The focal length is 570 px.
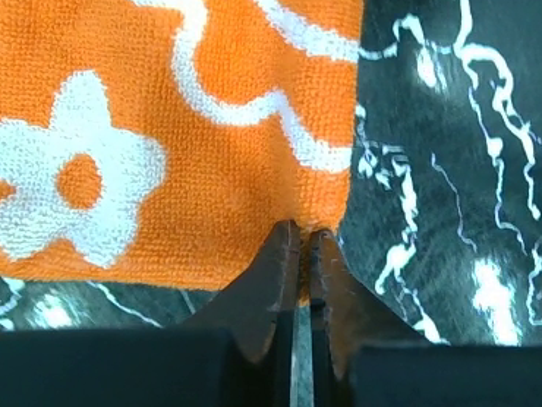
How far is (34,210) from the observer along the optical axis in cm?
14.6

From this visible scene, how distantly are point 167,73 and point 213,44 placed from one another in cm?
1.4

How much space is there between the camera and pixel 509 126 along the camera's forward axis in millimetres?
212

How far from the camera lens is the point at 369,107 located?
0.195 metres

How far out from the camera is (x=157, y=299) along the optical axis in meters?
0.197

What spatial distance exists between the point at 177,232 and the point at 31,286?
0.065 m

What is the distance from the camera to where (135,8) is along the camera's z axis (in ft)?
0.483

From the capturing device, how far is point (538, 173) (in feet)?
0.734

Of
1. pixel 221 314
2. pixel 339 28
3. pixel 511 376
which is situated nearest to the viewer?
pixel 511 376

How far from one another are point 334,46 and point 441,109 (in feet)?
0.263

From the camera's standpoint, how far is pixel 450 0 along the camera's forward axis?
190 millimetres

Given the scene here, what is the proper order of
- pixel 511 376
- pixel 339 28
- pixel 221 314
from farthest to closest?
pixel 339 28
pixel 221 314
pixel 511 376

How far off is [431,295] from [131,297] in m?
0.116

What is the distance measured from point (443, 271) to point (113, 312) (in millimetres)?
125

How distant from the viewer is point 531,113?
0.700ft

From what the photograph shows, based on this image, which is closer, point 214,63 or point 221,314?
point 221,314

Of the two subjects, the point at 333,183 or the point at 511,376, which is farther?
the point at 333,183

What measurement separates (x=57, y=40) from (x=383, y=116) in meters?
0.107

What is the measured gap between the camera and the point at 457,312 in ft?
0.770

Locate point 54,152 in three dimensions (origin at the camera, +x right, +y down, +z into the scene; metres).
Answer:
(-0.054, -0.013, 0.147)

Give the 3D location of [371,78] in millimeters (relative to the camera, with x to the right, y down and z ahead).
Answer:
(34, -43, 191)

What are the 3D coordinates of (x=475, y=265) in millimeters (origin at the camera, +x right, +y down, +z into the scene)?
(84, 25, 229)

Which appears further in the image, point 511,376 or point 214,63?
point 214,63
